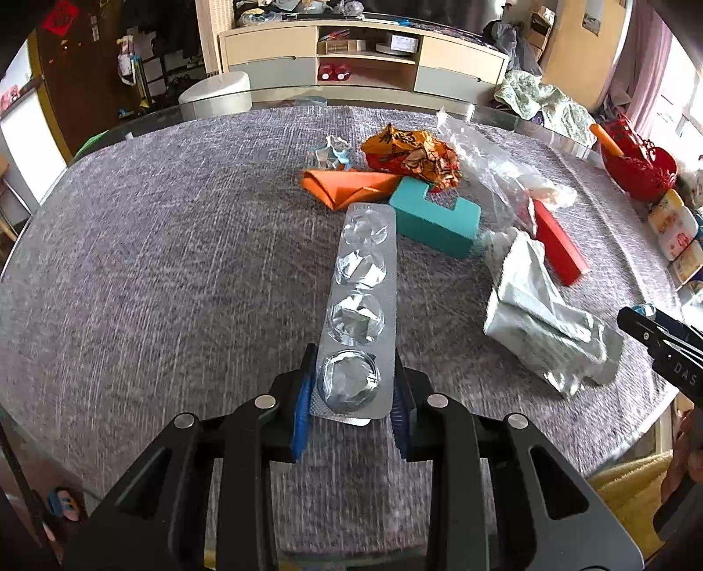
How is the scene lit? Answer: Daylight from a window on the right.
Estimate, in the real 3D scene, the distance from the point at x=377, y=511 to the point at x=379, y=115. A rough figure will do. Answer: 357 mm
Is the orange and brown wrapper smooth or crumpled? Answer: The orange and brown wrapper is crumpled.
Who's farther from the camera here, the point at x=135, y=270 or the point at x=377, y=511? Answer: The point at x=135, y=270
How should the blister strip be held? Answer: Grip it gently by its side edges so the thin strip doesn't bend or get crushed.
